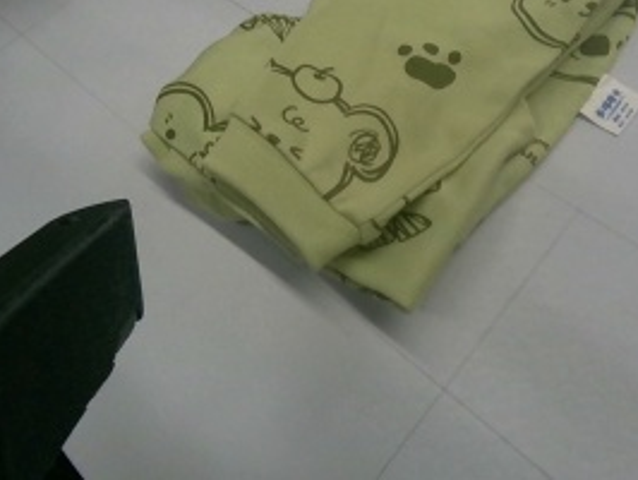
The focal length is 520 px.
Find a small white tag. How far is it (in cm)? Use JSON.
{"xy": [612, 104], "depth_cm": 23.5}
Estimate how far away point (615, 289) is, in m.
0.198
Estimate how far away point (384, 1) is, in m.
0.249
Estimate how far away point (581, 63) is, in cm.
24.4
